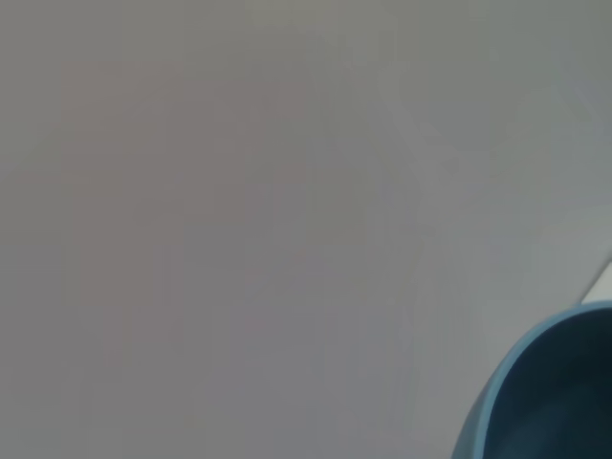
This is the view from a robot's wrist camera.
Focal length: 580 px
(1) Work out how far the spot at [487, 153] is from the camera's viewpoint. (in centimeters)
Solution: 41.9
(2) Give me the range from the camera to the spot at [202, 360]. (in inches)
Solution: 10.9
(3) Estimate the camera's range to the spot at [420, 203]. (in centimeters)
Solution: 37.6
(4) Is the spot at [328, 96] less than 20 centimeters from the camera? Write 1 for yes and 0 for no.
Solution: 0
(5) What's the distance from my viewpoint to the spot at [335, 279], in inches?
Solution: 13.0
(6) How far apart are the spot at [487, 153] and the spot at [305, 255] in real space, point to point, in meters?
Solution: 0.180
